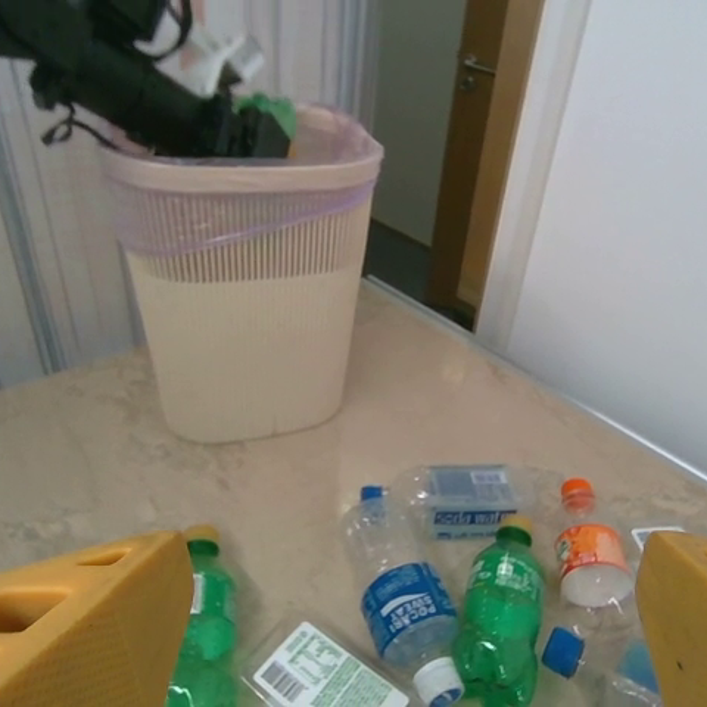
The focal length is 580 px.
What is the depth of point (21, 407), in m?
0.630
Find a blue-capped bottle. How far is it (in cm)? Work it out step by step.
Pixel: (408, 611)
Endpoints: (362, 612), (441, 583)
Size in pixels = sqrt((441 - 362)^2 + (612 - 583)^2) = 84 px
Real size ≈ 6.2 cm
Distance = focal length * real size / size in pixels = 580 * 6.2 / 84 = 42.8 cm
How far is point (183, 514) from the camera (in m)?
0.535
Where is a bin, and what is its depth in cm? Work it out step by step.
Pixel: (245, 249)
Endpoints: (137, 303), (362, 255)
Size in pixels = sqrt((362 - 137)^2 + (303 - 255)^2) = 230 px
Real size ≈ 20.8 cm
Distance = focal length * real size / size in pixels = 580 * 20.8 / 230 = 52.5 cm
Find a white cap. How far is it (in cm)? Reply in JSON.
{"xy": [438, 684], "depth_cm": 38.9}
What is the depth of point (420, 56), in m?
2.667
